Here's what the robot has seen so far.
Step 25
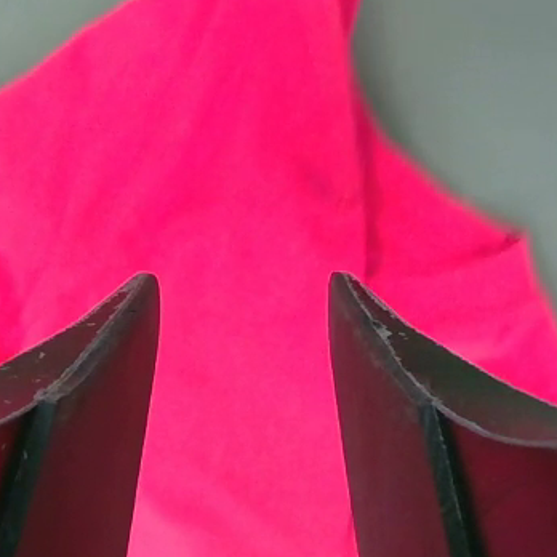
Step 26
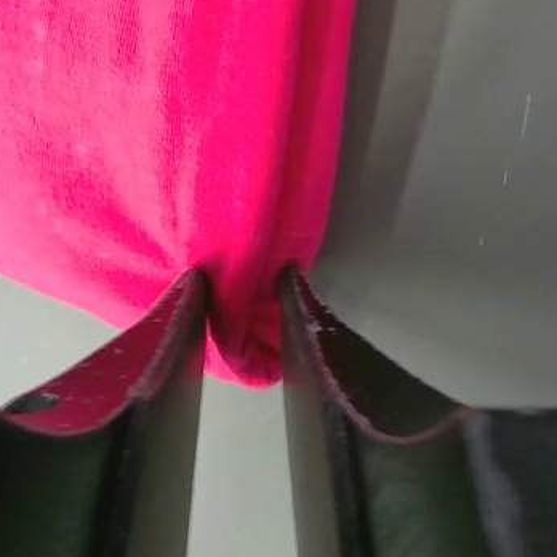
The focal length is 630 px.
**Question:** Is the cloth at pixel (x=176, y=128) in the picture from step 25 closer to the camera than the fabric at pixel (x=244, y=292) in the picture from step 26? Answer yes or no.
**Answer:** no

